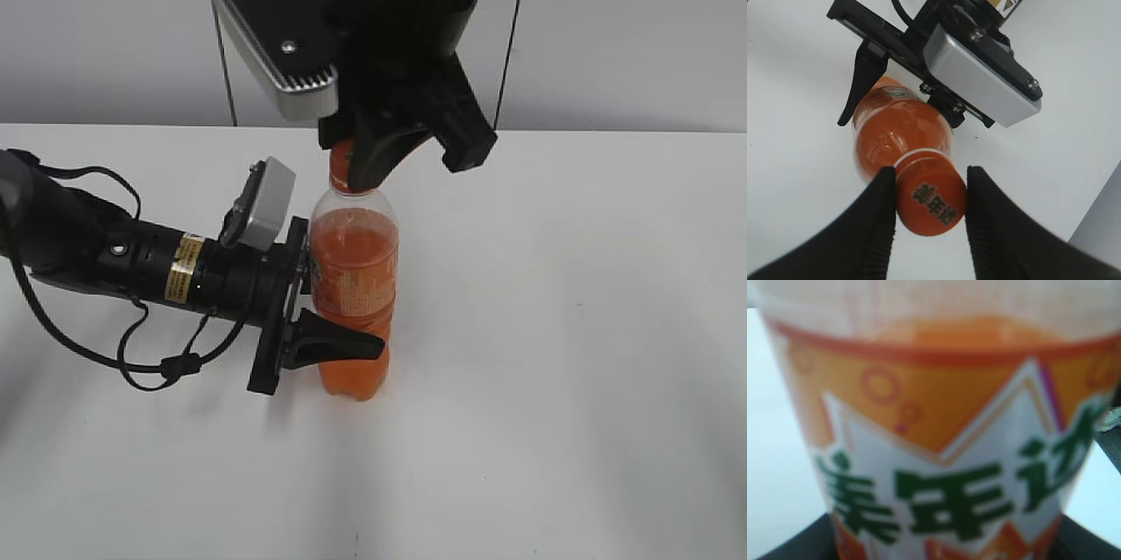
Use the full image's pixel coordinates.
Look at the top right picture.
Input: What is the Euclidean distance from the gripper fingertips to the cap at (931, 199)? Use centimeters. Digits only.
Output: 1.1
